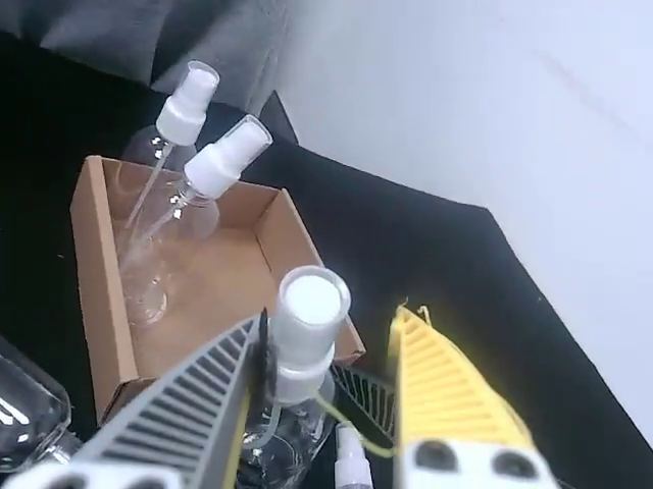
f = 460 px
depth from camera for the spot at (139, 223)
Measure in cm. A rough figure will do. Answer: about 29 centimetres
What's the z-distance of the spot at (582, 237) from the camera? Measure in cm. A rough figure will do. Answer: about 69 centimetres
depth of the spot at (136, 82)
Measure in cm. A rough figure will do. Answer: about 46 centimetres
From where the camera stands, is the spot at (211, 169) or the spot at (95, 146) closer? Answer: the spot at (211, 169)
If I'm looking through this camera, how far away is the spot at (229, 272)? Measure in cm. A rough figure will do. Answer: about 36 centimetres
